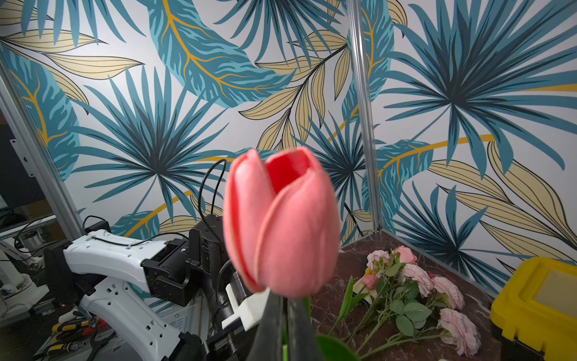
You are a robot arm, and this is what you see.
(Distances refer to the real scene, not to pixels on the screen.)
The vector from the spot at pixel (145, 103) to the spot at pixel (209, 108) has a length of 17.3 centimeters.
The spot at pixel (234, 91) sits 64.7 centimeters from the camera.
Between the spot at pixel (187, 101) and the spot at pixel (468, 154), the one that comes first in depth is the spot at pixel (468, 154).
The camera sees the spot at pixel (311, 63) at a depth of 70.5 centimeters.
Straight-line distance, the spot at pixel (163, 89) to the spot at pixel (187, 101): 6.7 centimeters.
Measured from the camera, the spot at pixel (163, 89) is 59.1 centimeters away.
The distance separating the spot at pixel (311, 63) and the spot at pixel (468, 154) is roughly 52.8 centimeters.
